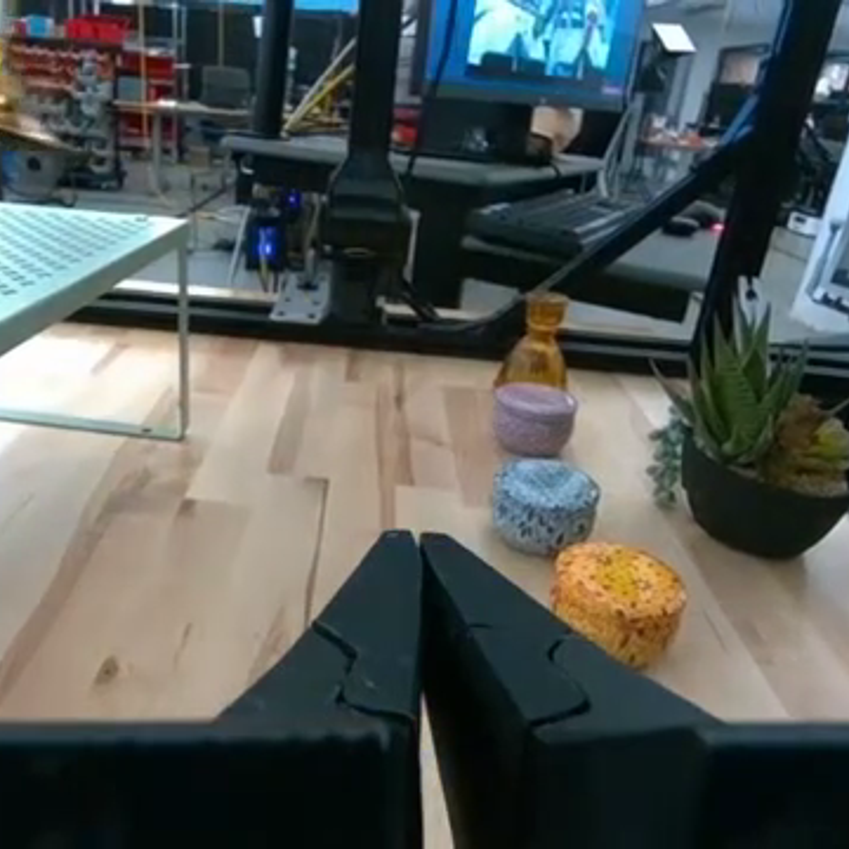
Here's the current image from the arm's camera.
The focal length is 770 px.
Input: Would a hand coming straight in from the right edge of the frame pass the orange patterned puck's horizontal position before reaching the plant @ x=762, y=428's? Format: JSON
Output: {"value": "no"}
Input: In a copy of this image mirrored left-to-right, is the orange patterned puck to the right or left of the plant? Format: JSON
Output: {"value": "right"}
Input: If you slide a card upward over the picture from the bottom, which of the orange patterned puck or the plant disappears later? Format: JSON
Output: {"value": "the plant"}
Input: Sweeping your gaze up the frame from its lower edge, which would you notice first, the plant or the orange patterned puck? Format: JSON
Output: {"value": "the orange patterned puck"}
